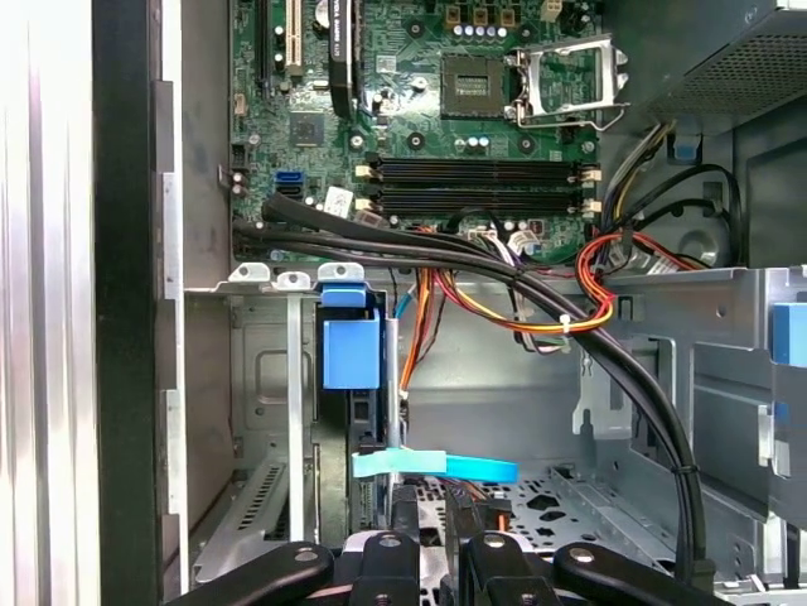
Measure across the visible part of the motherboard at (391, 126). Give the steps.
Actual span ≈ 24.4 cm
Edges: (231, 122), (596, 133)
Span in the image = √((596 - 231)² + (133 - 122)²) = 365 px
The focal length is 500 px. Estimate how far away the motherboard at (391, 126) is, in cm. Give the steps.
Depth = focal length · actual span / span in the image = 500 · 24.4 / 365 = 33.4 cm
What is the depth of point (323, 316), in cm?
19.1
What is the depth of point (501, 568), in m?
0.100
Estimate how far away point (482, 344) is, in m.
0.356
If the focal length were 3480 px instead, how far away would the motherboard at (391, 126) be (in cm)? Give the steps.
Depth = focal length · actual span / span in the image = 3480 · 24.4 / 365 = 232.6 cm
